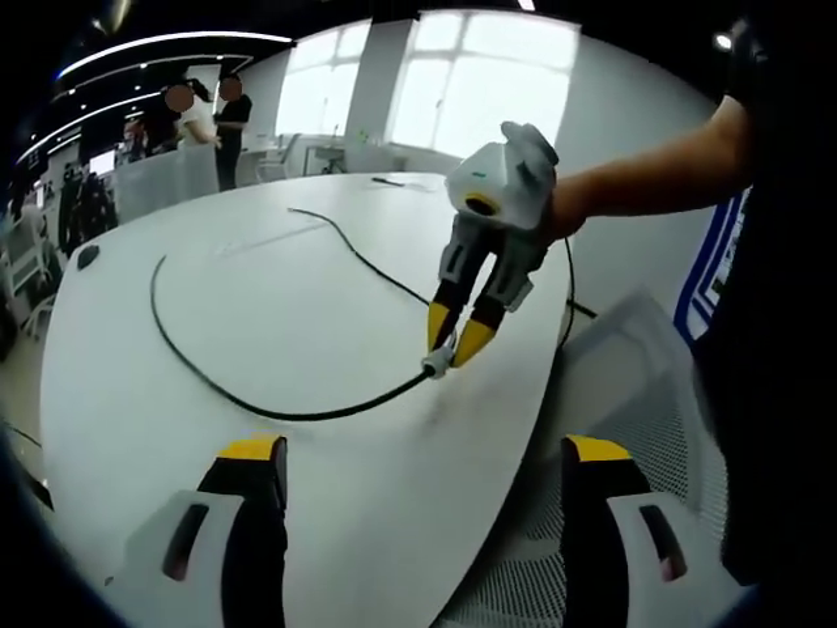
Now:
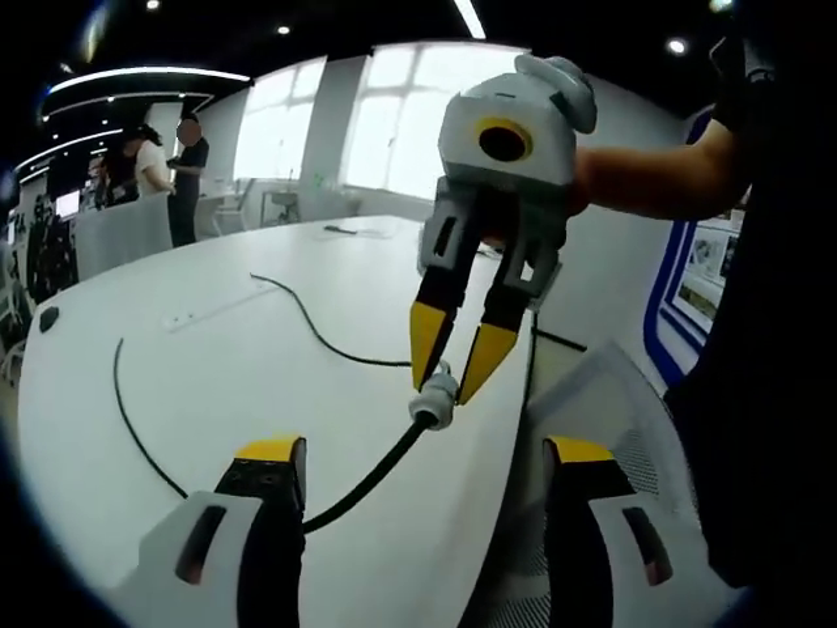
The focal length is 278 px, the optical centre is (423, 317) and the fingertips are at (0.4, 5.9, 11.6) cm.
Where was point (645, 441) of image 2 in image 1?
[676, 392]
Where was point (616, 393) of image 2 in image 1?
[651, 340]
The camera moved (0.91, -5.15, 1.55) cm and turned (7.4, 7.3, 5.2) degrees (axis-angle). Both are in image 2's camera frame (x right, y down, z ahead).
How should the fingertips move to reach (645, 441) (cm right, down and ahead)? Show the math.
Same point in image 1: (676, 392)
Lens distortion: too large to triangulate
Depth ≈ 18.5 cm
Right of the camera ≈ 21.6 cm
Down from the camera ≈ 12.1 cm
Offset = (right, down, depth) - fingertips = (21.6, 12.1, 18.5) - (0.4, 5.9, 11.6) = (21.2, 6.2, 6.9) cm
Would the fingertips close on that exact spot? no
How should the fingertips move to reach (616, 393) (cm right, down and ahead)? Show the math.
Same point in image 1: (651, 340)
Lens distortion: too large to triangulate
Depth ≈ 26.2 cm
Right of the camera ≈ 22.8 cm
Down from the camera ≈ 8.9 cm
Offset = (right, down, depth) - fingertips = (22.8, 8.9, 26.2) - (0.4, 5.9, 11.6) = (22.4, 3.0, 14.6) cm
Would the fingertips close on that exact spot? no
